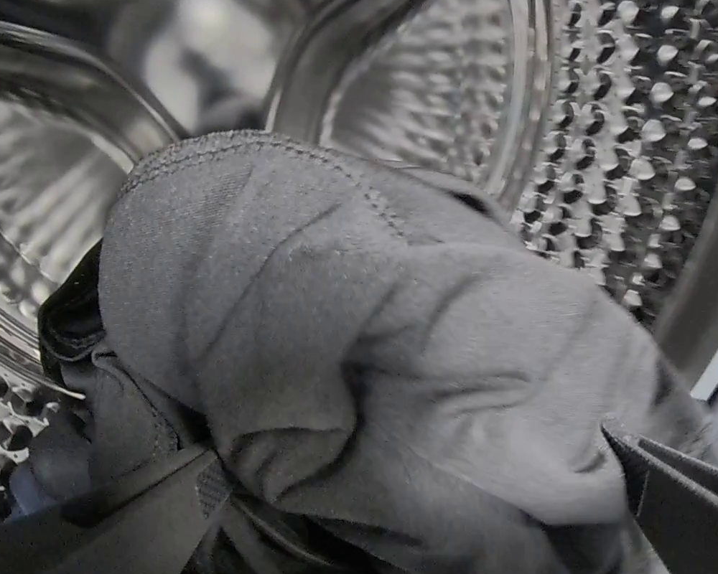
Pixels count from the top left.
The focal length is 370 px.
Q1. depth of the surface at (x=675, y=9)
Answer in a sentence.
A1. The distance from the camera to the surface at (x=675, y=9) comes out to 5.3 inches.

Q2. Which is more close to camera, the surface at (x=88, y=170) or the surface at (x=565, y=13)? Answer in a sentence.
A2. Of the surface at (x=88, y=170) and the surface at (x=565, y=13), the lower depth value goes to the surface at (x=88, y=170).

Q3. What's the as-the-crow-flies distance from the surface at (x=152, y=94) to the surface at (x=98, y=176)? Answer in a sentence.
A3. The direct distance between the surface at (x=152, y=94) and the surface at (x=98, y=176) works out to 2.2 inches.

Q4. What's farther from the viewpoint: the surface at (x=576, y=3) or the surface at (x=152, y=94)? Answer in a sentence.
A4. From the camera's viewpoint, the farther of the surface at (x=576, y=3) and the surface at (x=152, y=94) is the surface at (x=576, y=3).

Q5. Depth to the surface at (x=390, y=85), please. Answer in a sentence.
A5. The surface at (x=390, y=85) is at a depth of 8.5 inches.

Q6. How far is the surface at (x=98, y=176) from where the picture was taken? Answer in a sentence.
A6. The estimated depth of the surface at (x=98, y=176) from the camera is 7.2 inches.

